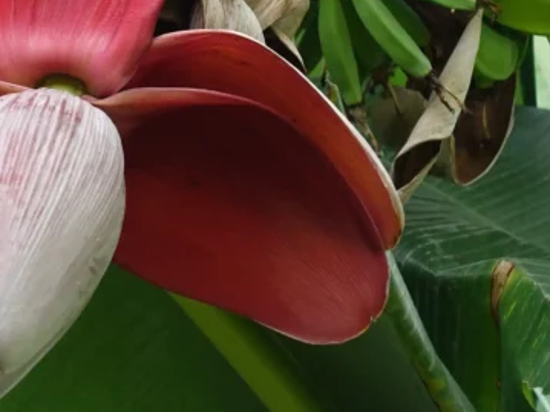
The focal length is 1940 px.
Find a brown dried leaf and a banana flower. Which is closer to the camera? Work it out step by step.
Brown dried leaf: at (438, 111), depth ≈ 123.6 cm
Banana flower: at (68, 111), depth ≈ 95.0 cm
Compare the depths: 95.0 < 123.6
Closer: banana flower
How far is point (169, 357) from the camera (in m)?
1.437
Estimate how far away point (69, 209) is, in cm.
91.3
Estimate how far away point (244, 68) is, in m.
0.994
